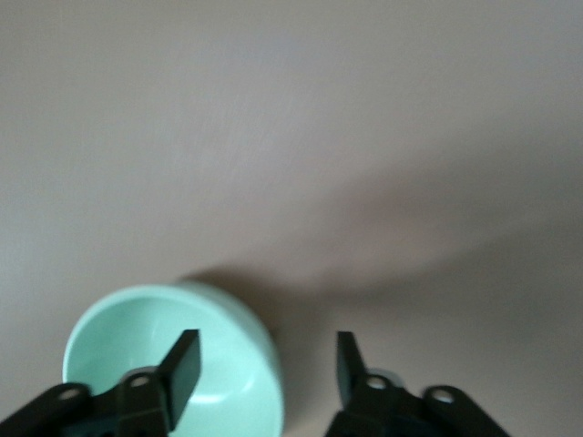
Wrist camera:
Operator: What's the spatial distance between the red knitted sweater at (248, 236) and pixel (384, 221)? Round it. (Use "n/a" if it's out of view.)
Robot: n/a
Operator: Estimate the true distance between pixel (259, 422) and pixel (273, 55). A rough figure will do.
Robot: 222 millimetres.
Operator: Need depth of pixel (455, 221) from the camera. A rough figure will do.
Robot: 207 millimetres.
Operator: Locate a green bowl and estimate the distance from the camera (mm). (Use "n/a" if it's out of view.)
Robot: (118, 346), 232 millimetres
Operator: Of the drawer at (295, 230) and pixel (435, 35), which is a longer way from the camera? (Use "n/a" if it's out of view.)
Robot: n/a
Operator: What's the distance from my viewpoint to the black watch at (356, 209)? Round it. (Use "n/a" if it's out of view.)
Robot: n/a
